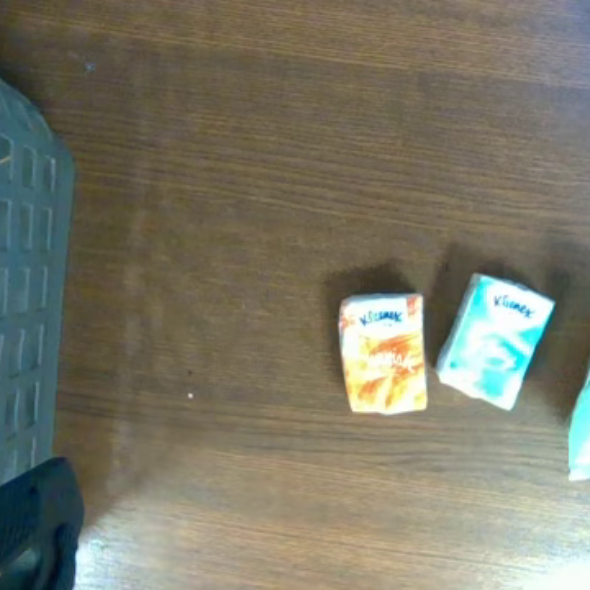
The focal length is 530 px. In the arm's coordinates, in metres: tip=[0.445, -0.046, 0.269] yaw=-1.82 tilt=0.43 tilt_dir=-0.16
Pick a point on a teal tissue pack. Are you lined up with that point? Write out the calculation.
Teal tissue pack: at (503, 312)
Where the gripper would land: (361, 339)
Error right in the picture ≈ 0.090 m
Error up in the picture ≈ 0.019 m
Picture right, in the arm's axes = (cos(yaw), sin(yaw)) = (cos(-1.82), sin(-1.82)) = (-0.247, -0.969)
Picture up, in the arm's axes = (-sin(yaw), cos(yaw)) = (0.969, -0.247)
Move = error right × picture right + error up × picture up = 0.090 × (-0.247, -0.969) + 0.019 × (0.969, -0.247) = (-0.004, -0.092) m
Goal = tip + move = (0.445, -0.046) + (-0.004, -0.092) = (0.441, -0.138) m
Distance to move = √((-0.004)² + (-0.092)²) = 0.092 m
Lined up (within 0.02 m)? 0.092 ≥ 0.02, so no
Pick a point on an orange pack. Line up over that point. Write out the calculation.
Orange pack: at (381, 318)
Where the gripper would land: (361, 339)
Error right in the picture ≈ 0.012 m
Error up in the picture ≈ 0.013 m
Picture right, in the arm's axes = (cos(yaw), sin(yaw)) = (cos(-1.82), sin(-1.82)) = (-0.247, -0.969)
Picture up, in the arm's axes = (-sin(yaw), cos(yaw)) = (0.969, -0.247)
Move = error right × picture right + error up × picture up = 0.012 × (-0.247, -0.969) + 0.013 × (0.969, -0.247) = (0.010, -0.015) m
Goal = tip + move = (0.445, -0.046) + (0.010, -0.015) = (0.455, -0.061) m
Distance to move = √(0.010² + (-0.015)²) = 0.018 m
Already lined up (within 0.02 m)? 0.018 < 0.02, so yes
